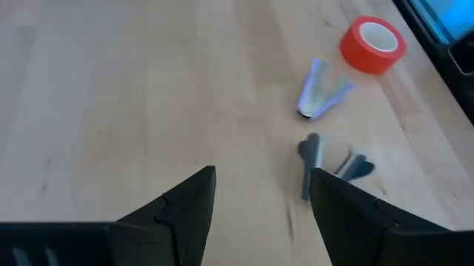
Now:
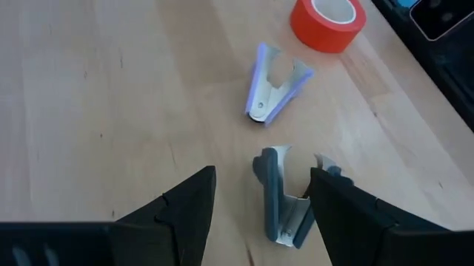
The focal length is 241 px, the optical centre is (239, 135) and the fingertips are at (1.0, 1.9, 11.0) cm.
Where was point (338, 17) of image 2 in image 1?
[381, 45]
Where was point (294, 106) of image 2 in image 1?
[336, 109]
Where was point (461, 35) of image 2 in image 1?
out of view
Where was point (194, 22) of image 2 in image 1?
[264, 36]
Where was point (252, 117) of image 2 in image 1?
[302, 113]
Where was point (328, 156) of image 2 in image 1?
[358, 147]
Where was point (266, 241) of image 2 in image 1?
[302, 201]
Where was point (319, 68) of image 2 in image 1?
[360, 84]
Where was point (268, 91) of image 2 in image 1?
[316, 95]
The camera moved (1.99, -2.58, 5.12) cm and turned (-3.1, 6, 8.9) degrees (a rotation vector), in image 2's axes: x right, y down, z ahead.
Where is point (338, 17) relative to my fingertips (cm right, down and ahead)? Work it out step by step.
In image 1: (381, 45)
Lens distortion: small
Corrected for the turn = (381, 45) rotated by (3.1, -6, -8.9) degrees = (336, 16)
Disparity in x = 336 − 338 = -2 px, too small to triangulate
Depth ≈ 21.3 cm
Right of the camera ≈ 8.9 cm
Down from the camera ≈ -10.6 cm
From the fingertips = (right, down, depth) − fingertips = (8.9, -10.6, 21.3) − (1.0, 1.9, 11.0) = (7.9, -12.5, 10.3) cm
Between the fingers? no
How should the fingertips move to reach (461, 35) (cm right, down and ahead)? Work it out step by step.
In image 1: out of view, so can't triangulate
Depth ≈ 22.6 cm
Right of the camera ≈ 21.1 cm
Down from the camera ≈ -9.6 cm
From the fingertips = (right, down, depth) − fingertips = (21.1, -9.6, 22.6) − (1.0, 1.9, 11.0) = (20.1, -11.5, 11.6) cm
Between the fingers? no
